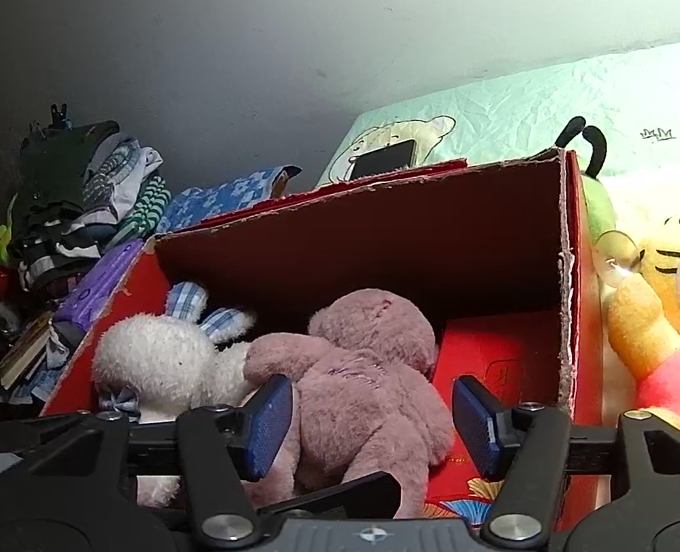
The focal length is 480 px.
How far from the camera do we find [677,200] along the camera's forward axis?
0.30m

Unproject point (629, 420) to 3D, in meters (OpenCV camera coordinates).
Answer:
(0.056, 0.029, 0.081)

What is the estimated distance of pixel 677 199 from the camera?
0.982 feet

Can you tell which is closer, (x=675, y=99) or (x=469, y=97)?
(x=675, y=99)

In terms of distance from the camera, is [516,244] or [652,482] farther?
[516,244]

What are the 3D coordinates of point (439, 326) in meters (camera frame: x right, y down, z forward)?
(0.061, 0.032, 0.300)

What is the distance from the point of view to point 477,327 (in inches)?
10.29

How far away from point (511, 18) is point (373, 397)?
50.6cm

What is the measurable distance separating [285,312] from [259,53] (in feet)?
1.56

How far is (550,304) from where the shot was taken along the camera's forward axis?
0.834ft

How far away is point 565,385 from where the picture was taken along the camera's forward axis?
118 mm

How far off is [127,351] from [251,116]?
571 millimetres

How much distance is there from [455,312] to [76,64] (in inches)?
33.12

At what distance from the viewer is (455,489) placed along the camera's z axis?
203 millimetres

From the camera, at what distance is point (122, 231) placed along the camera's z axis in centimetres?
69.0

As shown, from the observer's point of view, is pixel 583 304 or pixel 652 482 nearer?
pixel 652 482

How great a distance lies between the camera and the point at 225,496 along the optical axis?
0.07m

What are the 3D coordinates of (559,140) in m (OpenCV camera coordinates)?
(0.153, -0.095, 0.311)

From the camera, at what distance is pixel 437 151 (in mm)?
494

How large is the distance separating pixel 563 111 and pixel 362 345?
14.36 inches

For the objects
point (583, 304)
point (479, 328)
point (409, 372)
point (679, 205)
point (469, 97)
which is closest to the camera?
point (583, 304)

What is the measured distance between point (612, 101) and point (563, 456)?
0.46 m

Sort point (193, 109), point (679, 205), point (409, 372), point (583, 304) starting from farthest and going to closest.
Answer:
point (193, 109) → point (679, 205) → point (409, 372) → point (583, 304)
